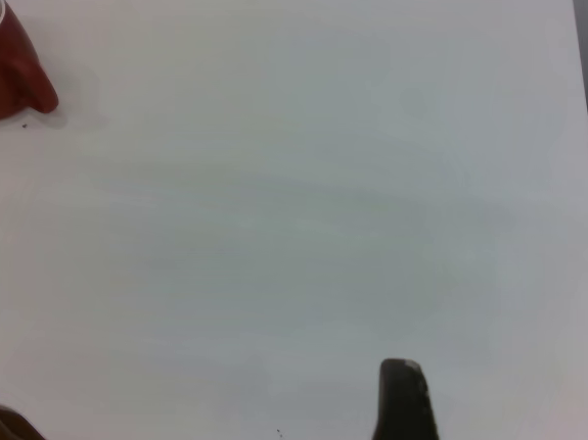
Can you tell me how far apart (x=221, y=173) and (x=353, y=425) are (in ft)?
0.791

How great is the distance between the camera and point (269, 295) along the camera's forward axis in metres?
0.495

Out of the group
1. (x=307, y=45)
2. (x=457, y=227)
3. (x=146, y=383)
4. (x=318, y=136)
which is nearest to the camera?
(x=146, y=383)

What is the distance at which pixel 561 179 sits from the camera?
0.558 metres

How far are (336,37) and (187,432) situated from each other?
15.93 inches

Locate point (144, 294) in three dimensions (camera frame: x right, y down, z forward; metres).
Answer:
(-0.118, 0.059, 0.493)

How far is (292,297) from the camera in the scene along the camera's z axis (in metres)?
0.495

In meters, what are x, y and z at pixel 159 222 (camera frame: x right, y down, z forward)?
(-0.113, 0.002, 0.525)

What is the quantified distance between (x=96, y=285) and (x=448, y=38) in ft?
1.368

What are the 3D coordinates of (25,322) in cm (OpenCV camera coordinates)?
(-20.5, 7.8, 47.9)

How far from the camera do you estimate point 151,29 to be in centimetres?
63.1

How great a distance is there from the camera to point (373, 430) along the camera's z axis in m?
0.448

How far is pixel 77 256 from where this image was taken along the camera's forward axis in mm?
507

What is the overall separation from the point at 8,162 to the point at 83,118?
75mm

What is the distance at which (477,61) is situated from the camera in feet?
2.044

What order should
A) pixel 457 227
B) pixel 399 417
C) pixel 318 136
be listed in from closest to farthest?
pixel 399 417 → pixel 457 227 → pixel 318 136

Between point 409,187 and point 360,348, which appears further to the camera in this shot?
point 409,187

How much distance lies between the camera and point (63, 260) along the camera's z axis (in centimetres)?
50.5

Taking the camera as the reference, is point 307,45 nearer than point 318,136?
No

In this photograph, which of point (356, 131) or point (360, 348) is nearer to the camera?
point (360, 348)

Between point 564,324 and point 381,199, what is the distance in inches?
6.98

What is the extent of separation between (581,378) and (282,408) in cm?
22.7

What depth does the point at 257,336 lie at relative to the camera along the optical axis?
0.479 m
